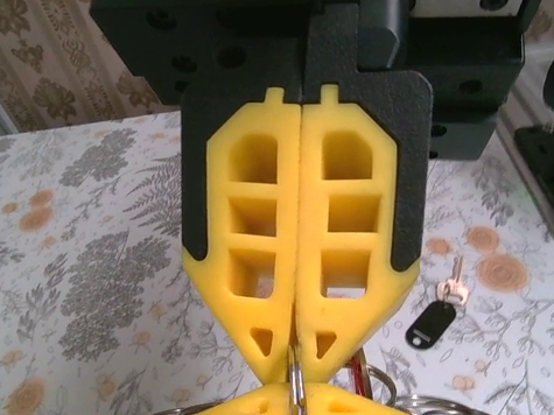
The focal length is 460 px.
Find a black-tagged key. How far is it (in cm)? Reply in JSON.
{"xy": [421, 336], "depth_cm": 33.9}
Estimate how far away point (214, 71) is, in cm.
10.1
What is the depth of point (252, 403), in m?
0.08
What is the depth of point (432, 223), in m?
0.42
